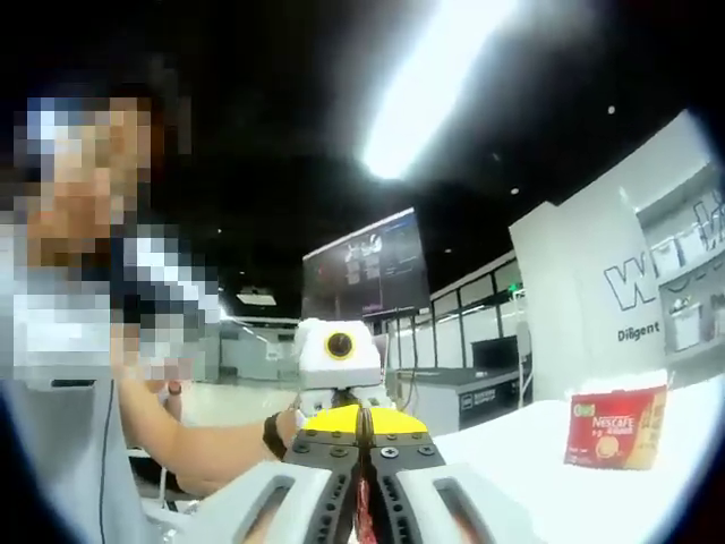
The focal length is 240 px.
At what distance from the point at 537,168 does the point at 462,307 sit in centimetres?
325.9

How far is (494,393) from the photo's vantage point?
2132 millimetres

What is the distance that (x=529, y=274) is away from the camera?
7.747 feet

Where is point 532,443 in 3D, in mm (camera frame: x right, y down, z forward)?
(475, 423, 449)

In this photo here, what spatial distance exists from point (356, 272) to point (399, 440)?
0.802m

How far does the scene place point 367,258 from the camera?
2.773 ft

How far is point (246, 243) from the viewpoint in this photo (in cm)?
297.1

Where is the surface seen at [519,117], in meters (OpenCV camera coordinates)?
(1.258, -1.430, 1.230)

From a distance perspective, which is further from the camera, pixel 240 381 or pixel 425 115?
pixel 240 381

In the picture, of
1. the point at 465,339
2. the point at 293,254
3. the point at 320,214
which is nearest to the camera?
the point at 320,214

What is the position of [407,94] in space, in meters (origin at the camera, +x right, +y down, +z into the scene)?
(0.275, -1.268, 1.118)

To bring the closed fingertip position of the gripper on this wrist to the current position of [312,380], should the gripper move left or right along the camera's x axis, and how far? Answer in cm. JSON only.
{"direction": "left", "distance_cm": 5.8}

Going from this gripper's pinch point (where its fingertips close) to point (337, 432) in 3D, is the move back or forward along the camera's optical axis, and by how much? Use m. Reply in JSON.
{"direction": "back", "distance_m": 0.044}

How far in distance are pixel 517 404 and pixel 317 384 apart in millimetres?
2920

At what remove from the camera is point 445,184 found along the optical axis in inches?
83.42

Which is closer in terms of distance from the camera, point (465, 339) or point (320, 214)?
point (320, 214)

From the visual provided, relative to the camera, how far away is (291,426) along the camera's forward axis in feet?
0.847

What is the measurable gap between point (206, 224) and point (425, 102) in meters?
2.787

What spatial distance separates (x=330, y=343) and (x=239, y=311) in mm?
5573

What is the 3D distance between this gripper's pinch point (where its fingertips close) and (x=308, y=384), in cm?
10.2

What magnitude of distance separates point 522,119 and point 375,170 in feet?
4.727

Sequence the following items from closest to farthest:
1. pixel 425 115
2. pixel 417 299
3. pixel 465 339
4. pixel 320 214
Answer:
pixel 417 299, pixel 425 115, pixel 320 214, pixel 465 339

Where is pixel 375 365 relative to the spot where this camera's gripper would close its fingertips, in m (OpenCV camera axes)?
(-0.001, 0.010, 0.084)

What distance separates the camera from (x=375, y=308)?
0.791 meters

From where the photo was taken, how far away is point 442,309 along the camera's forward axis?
16.854 ft

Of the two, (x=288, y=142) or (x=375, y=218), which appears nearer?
(x=288, y=142)

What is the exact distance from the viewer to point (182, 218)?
229.3 cm
